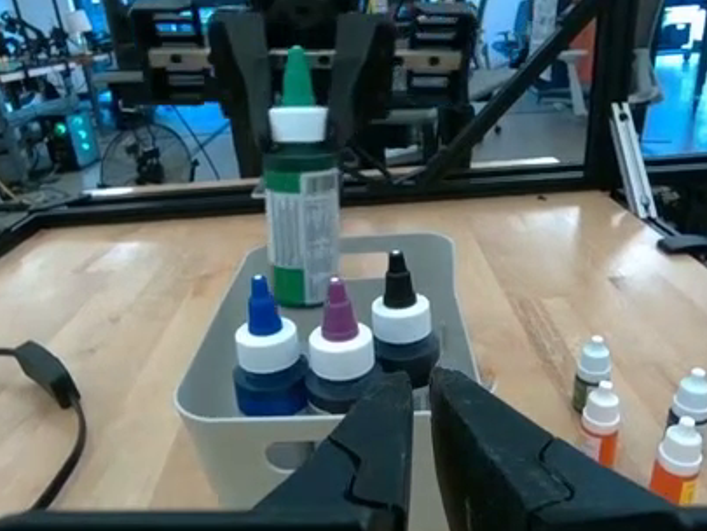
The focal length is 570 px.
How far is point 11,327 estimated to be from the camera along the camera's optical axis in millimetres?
487

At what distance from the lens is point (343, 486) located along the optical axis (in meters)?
0.06

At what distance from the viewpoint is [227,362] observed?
303 mm

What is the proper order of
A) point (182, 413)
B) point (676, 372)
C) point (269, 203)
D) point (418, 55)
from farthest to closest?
point (676, 372)
point (418, 55)
point (269, 203)
point (182, 413)

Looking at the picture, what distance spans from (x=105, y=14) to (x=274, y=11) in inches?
40.64

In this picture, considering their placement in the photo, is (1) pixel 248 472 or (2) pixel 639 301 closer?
(1) pixel 248 472

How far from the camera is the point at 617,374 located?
14.41 inches

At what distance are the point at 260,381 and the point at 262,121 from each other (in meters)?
0.12

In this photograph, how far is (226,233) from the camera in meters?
0.67

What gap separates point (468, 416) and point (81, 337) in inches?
17.78

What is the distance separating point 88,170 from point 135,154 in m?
0.97

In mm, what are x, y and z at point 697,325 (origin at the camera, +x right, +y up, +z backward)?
(255, -45, -412)

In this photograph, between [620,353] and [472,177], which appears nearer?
[620,353]

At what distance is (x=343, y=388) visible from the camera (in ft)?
0.80

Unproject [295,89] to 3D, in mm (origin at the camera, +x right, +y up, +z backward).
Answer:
(-25, 78, -253)

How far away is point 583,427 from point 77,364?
0.36 metres

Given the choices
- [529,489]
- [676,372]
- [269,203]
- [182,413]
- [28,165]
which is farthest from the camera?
[28,165]

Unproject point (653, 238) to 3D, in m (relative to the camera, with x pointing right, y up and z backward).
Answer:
(0.305, 0.027, -0.568)

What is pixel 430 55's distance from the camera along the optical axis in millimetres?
310

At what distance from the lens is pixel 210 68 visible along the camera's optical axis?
309 millimetres

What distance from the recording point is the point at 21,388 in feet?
1.32

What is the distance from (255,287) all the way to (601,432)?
19.0 cm

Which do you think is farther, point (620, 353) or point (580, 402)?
point (620, 353)
